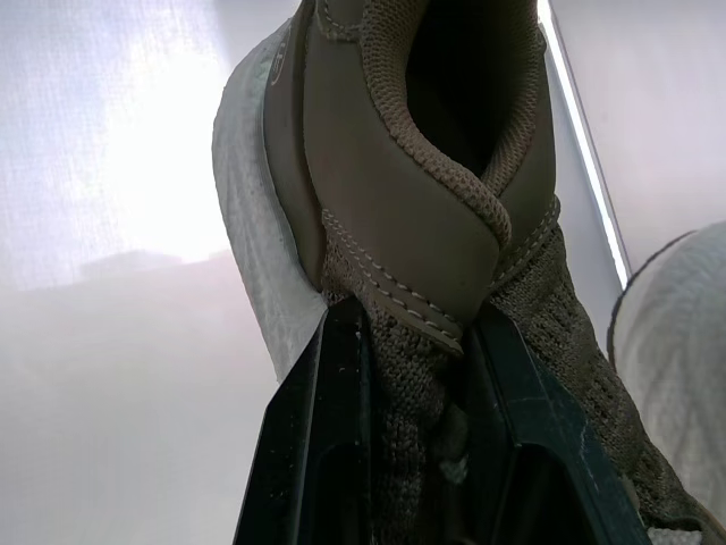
**Question:** So how far away from us is the point at (386,408) in this picture?
**Answer:** About 7.5 cm

**Question:** From this vantage point, how far off is the point at (480,468)?
**Answer:** About 6.9 cm

**Question:** How far into the scene is the point at (617,410), counting from the camera?
**Answer:** About 9.2 cm

**Question:** With the point at (371,51) as zero, what's the depth of the point at (560,260)?
**Answer:** About 2.2 cm

**Question:** how about the point at (351,93), is it farther than 10 cm from the camera
**Answer:** No

**Question:** Range to the point at (414,471)?
**Answer:** About 7.4 cm

**Question:** Could you work out the distance between the point at (371,51) and the point at (414,471)?
**Answer:** About 7.1 cm

